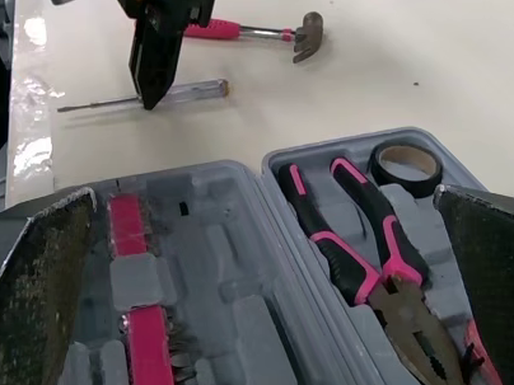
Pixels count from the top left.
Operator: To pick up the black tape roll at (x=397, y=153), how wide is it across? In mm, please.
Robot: 41 mm
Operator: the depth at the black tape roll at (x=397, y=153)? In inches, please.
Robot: 12.0 in
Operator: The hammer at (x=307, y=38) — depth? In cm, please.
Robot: 43.7 cm
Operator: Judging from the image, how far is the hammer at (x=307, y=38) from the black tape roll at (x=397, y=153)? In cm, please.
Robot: 17.2 cm
